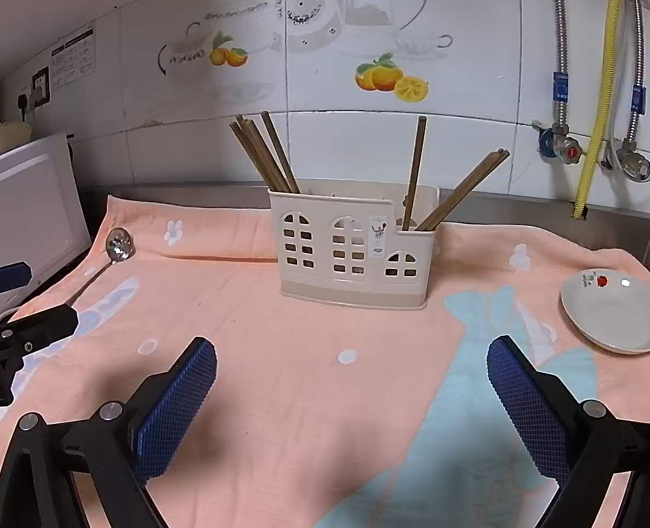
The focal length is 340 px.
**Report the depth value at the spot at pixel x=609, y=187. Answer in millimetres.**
It's about 384 millimetres away.

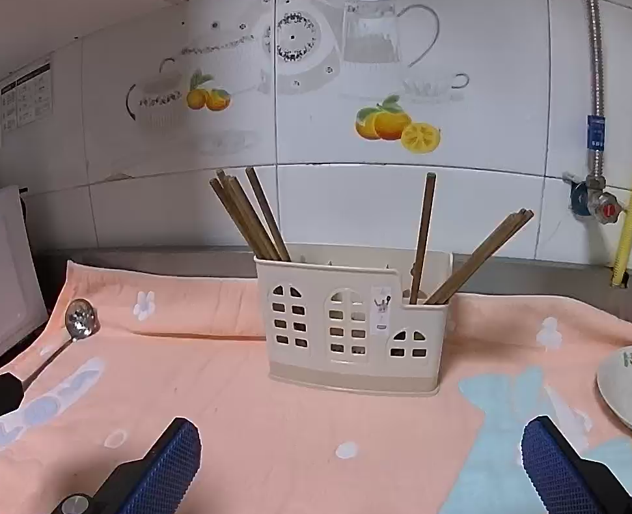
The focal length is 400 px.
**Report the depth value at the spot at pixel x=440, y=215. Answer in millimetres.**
It's about 469 millimetres away.

